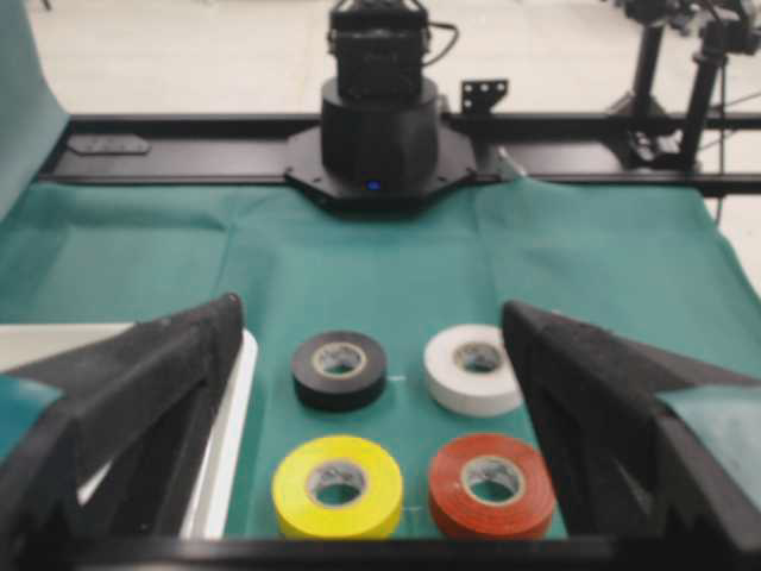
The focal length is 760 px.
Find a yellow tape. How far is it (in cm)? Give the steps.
Location: (328, 464)
Endpoints: (272, 487), (402, 487)
Span in the image = 402 - 272 = 130 px
Actual span ≈ 7.5 cm
Distance = focal length · actual span / span in the image = 760 · 7.5 / 130 = 43.8 cm
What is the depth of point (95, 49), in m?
3.51
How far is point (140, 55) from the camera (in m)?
3.43
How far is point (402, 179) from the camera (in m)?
0.78
